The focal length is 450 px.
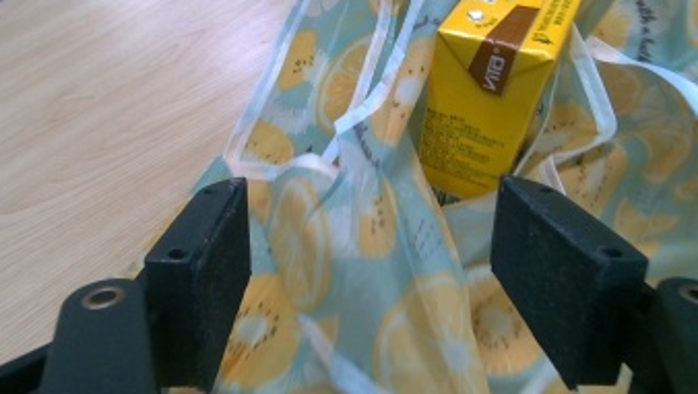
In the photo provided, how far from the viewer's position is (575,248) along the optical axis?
76 millimetres

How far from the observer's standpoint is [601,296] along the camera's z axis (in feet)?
0.234

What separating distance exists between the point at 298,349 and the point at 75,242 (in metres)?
0.138

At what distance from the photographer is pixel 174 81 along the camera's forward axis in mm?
307

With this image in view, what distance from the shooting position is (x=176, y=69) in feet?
1.032

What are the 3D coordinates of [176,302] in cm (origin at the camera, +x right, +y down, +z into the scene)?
(-2.7, 1.7, 7.0)

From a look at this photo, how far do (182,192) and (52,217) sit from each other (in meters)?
0.074

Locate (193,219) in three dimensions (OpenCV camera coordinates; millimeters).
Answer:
(-29, 4, 82)

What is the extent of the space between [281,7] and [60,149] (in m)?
0.196

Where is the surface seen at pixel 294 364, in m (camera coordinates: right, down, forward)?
(-0.024, 0.071, 0.192)

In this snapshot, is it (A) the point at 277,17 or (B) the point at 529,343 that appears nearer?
(B) the point at 529,343

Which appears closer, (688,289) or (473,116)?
(688,289)

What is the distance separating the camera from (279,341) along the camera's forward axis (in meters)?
0.196

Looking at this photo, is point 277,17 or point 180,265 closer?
point 180,265

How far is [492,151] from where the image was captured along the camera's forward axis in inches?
7.15

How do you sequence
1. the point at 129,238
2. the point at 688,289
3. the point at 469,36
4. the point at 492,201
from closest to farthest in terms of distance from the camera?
the point at 688,289 < the point at 469,36 < the point at 492,201 < the point at 129,238

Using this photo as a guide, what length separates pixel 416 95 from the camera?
0.166m

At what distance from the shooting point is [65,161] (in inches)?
10.51

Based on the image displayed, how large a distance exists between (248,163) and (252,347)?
0.101 meters

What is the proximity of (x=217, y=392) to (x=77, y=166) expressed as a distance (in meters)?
0.168

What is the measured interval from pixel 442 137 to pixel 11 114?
0.292 metres

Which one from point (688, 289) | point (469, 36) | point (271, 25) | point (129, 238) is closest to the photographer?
point (688, 289)

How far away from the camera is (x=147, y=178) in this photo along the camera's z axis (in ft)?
0.846
